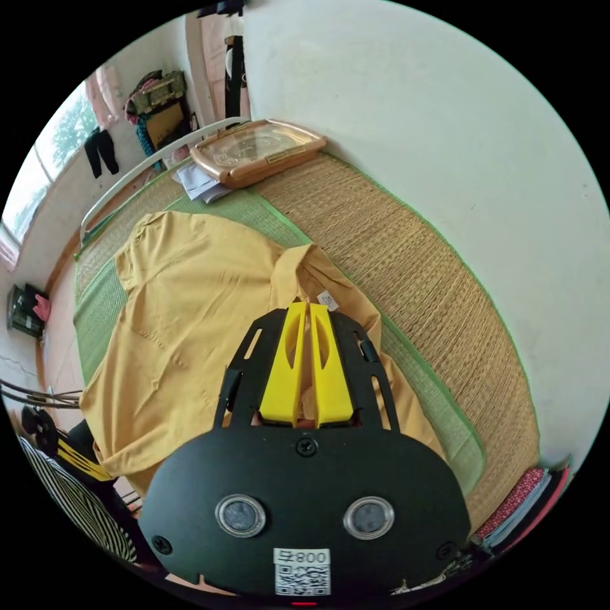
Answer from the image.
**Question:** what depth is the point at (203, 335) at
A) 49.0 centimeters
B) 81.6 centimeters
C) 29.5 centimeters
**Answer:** C) 29.5 centimeters

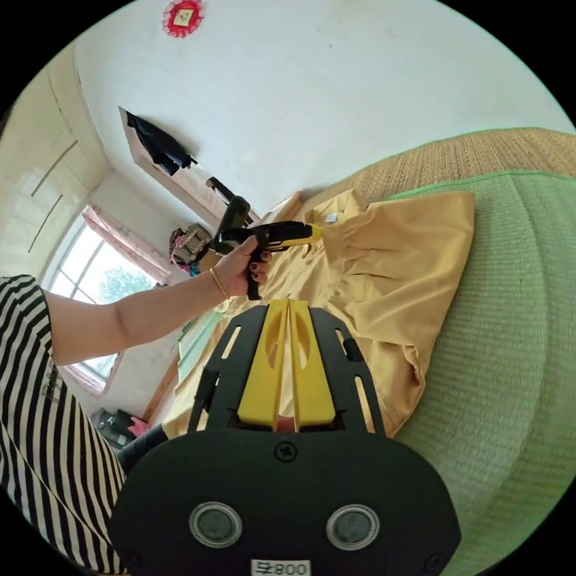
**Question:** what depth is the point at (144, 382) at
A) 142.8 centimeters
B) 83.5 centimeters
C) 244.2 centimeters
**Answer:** C) 244.2 centimeters

